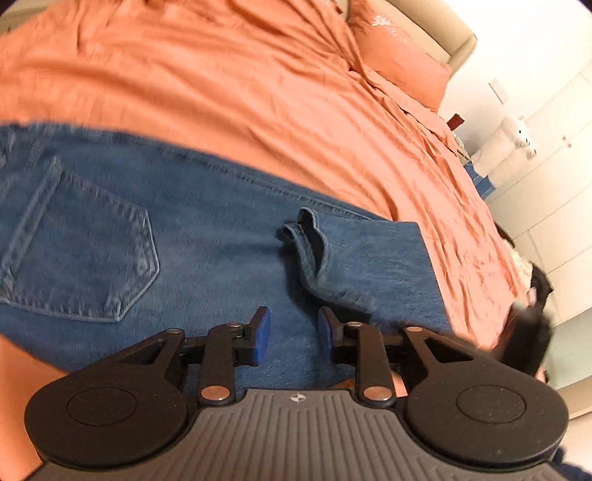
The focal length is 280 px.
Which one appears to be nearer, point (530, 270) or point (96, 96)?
point (96, 96)

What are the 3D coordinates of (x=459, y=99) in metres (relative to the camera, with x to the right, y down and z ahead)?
(1.064, -0.966, 1.372)

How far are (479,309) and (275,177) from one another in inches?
19.72

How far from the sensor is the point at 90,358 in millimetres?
128

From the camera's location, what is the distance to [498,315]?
547 millimetres

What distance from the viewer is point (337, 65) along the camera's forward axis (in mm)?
709

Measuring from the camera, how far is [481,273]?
57.6cm

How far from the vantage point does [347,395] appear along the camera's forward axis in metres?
0.061

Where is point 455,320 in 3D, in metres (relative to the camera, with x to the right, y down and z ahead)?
(0.278, 0.126, 0.411)

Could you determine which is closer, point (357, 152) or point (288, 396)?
point (288, 396)

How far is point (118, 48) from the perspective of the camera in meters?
0.300

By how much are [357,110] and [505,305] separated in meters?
0.672

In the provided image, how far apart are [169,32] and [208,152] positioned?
37.5 centimetres

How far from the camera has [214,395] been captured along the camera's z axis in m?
0.060

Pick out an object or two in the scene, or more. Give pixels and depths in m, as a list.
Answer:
- orange bed [258, 92]: 0.428 m
- beige headboard [437, 33]: 0.967 m
- white plush toy [514, 136]: 1.283 m

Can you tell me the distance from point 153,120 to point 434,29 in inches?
57.97

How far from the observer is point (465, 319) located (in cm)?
44.7

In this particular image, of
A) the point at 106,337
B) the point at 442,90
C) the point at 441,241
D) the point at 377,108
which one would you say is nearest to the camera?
the point at 106,337
